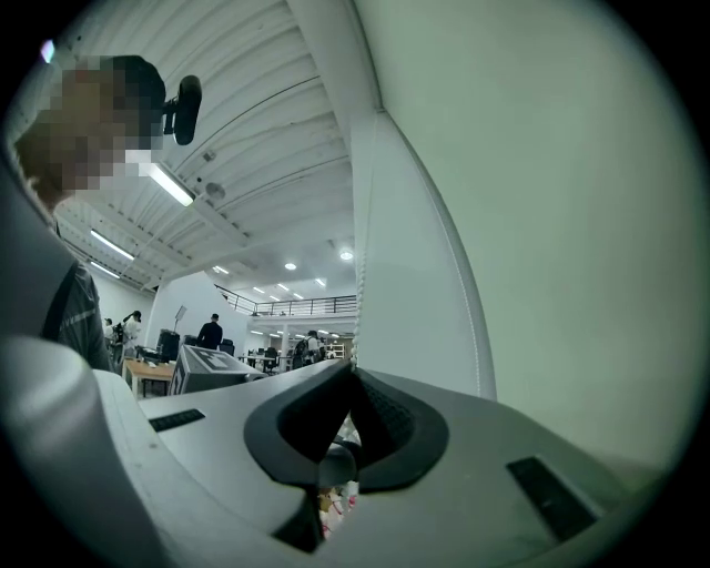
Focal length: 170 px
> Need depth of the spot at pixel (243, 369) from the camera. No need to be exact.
14 cm
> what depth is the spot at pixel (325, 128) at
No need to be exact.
98 cm
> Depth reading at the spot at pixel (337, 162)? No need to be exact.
126 cm
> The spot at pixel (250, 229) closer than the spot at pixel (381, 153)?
No
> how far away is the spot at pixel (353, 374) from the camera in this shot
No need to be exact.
10 cm
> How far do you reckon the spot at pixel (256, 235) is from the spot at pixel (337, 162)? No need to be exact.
148 cm
